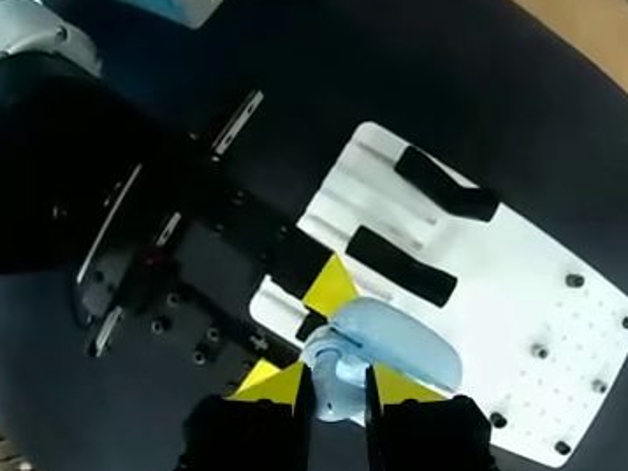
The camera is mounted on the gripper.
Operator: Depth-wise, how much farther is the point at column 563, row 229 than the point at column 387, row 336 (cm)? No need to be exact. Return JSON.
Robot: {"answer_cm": 13}
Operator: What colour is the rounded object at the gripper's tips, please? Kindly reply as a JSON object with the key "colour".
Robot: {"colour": "light blue"}
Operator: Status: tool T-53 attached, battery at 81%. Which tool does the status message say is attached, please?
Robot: T-53
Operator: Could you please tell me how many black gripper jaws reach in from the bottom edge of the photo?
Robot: Two jaws
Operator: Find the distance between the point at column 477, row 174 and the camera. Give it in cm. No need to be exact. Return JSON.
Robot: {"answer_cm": 25}
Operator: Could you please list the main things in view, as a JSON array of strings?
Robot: ["board with small holes", "rounded object", "gripper", "bolts", "dark surface", "mechanical parts"]
